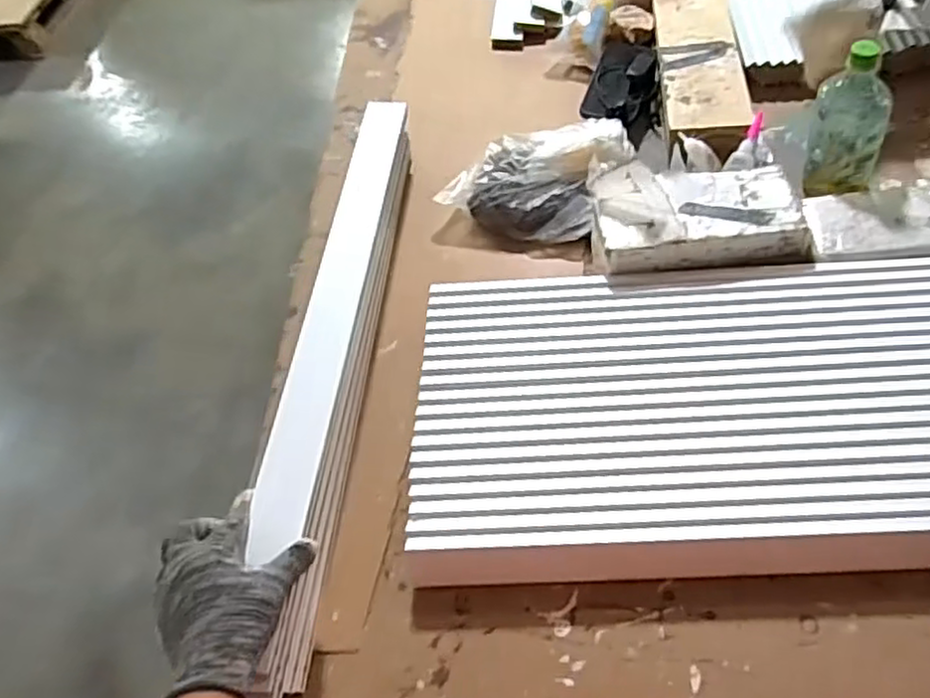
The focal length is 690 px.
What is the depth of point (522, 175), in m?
0.850
